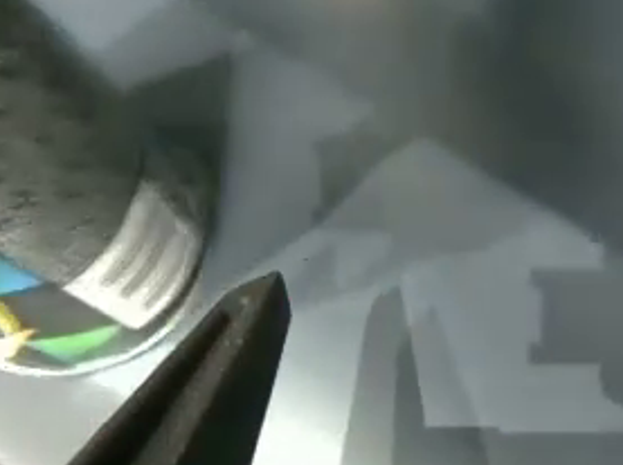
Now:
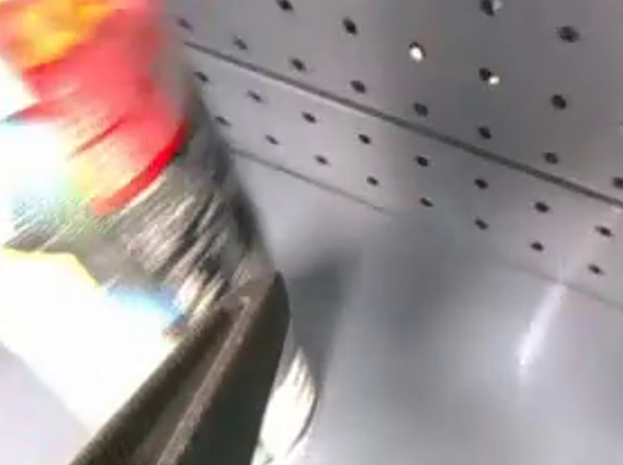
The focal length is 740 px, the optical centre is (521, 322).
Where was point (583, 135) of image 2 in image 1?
out of view
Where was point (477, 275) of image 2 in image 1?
out of view
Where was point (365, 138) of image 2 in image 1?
out of view
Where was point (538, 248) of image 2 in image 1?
out of view
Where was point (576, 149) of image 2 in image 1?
out of view
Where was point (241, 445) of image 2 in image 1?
on the gripper
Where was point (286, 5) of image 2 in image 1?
out of view
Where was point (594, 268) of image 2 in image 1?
out of view
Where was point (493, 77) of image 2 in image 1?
out of view
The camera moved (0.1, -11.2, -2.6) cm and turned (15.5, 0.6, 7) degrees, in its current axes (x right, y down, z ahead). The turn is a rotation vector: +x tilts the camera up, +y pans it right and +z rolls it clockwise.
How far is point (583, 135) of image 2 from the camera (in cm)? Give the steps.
Same point in image 1: out of view, so can't triangulate
Depth ≈ 24.2 cm
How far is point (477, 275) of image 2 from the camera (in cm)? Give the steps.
Same point in image 1: out of view, so can't triangulate
Depth ≈ 31.8 cm
